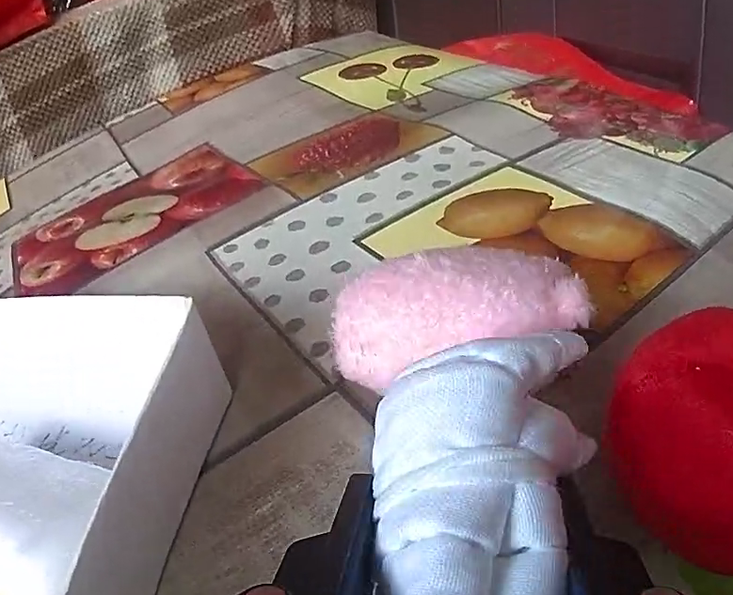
The 3D distance between the spot at x=106, y=3 and the plush doll @ x=467, y=494 comes to 26.7 in.
In this image, the depth of the spot at x=106, y=3 is roughly 21.9 in.
The Euclidean distance from the spot at x=385, y=238 to the spot at x=714, y=502 measures 7.6 in.
From the spot at x=531, y=154 to the spot at x=17, y=32 it is 23.3 in.
Of the spot at x=358, y=60 and the plush doll @ x=467, y=494, the one sitting further away is the spot at x=358, y=60.
